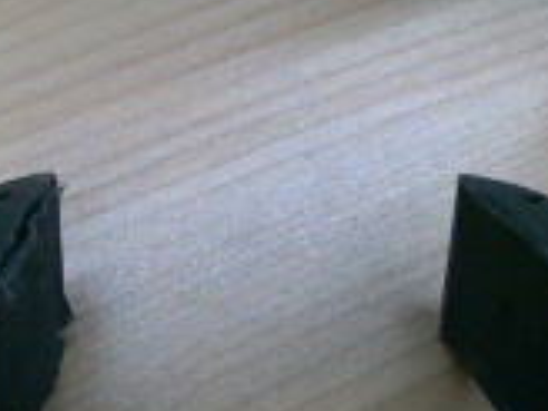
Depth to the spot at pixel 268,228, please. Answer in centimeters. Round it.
12
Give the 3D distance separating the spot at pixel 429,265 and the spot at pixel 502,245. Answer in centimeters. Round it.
3
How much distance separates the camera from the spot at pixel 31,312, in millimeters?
75
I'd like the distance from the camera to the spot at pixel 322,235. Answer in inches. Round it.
5
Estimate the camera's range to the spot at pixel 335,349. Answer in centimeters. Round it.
11
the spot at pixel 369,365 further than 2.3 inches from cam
Yep
